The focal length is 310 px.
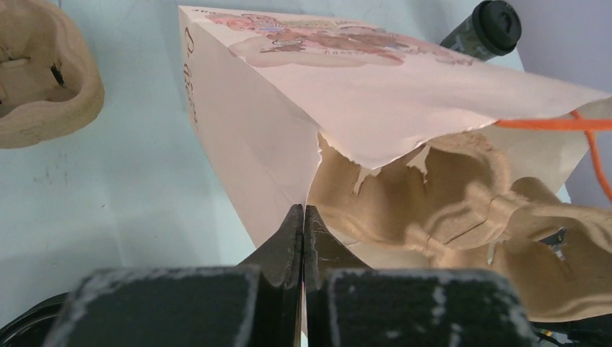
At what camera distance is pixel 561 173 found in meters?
0.219

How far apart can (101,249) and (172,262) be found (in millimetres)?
64

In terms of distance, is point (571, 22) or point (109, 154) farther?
point (571, 22)

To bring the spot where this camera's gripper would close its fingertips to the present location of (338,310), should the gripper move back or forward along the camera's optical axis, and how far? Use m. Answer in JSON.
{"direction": "back", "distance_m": 0.119}

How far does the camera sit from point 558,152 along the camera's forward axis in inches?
8.49

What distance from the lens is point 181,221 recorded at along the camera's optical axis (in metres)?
0.321

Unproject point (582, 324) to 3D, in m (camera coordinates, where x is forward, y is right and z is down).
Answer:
(0.390, 0.348, 0.190)

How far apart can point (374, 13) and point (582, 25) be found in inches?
17.67

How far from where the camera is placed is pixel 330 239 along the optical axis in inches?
3.88

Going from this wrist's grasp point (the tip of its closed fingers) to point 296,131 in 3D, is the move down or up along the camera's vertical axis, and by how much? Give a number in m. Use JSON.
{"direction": "up", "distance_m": 0.035}

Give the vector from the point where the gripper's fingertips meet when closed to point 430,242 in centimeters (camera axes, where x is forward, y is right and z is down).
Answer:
(4.7, 8.0, 2.5)

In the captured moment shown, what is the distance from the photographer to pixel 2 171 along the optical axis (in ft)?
0.886

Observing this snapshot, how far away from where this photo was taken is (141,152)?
31.8cm

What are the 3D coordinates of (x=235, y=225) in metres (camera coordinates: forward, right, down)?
(0.343, -0.079, 0.056)

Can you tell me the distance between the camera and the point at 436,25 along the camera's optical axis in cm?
55.9

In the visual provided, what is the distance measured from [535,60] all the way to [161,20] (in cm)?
76.2

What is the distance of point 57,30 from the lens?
0.246 metres

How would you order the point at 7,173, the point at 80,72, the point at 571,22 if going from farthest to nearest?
the point at 571,22 > the point at 7,173 > the point at 80,72

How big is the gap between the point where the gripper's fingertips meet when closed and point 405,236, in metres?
0.086

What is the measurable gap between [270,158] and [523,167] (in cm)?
19.2

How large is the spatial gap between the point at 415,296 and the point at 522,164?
24.4cm

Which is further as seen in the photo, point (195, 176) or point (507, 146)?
point (195, 176)

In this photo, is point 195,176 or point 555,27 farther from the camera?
point 555,27

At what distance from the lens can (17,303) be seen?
25.7cm

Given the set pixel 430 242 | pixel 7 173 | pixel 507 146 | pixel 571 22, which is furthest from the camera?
pixel 571 22

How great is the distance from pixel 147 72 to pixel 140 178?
0.386ft

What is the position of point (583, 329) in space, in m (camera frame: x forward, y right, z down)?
(0.388, 0.348, 0.194)
